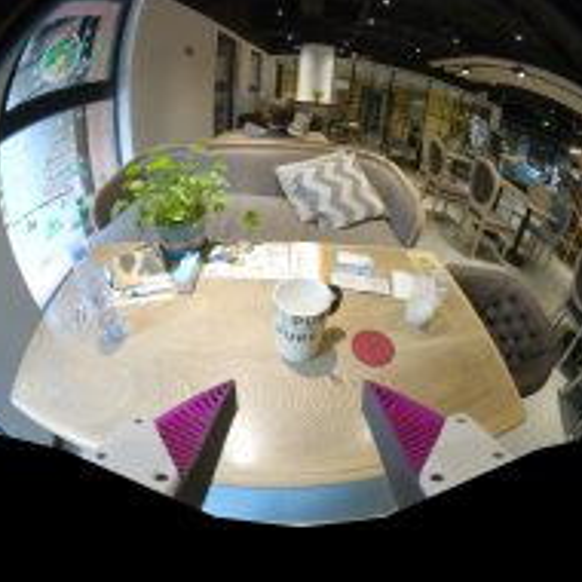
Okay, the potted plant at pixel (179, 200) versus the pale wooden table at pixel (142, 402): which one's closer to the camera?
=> the pale wooden table
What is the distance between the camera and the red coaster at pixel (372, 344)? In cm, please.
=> 50.8 centimeters
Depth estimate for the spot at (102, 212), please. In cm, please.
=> 117.1 centimeters
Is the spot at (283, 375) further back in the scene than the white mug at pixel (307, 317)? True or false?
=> true
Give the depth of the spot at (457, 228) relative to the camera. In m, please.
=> 2.730 meters
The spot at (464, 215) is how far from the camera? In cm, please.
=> 237.7 centimeters
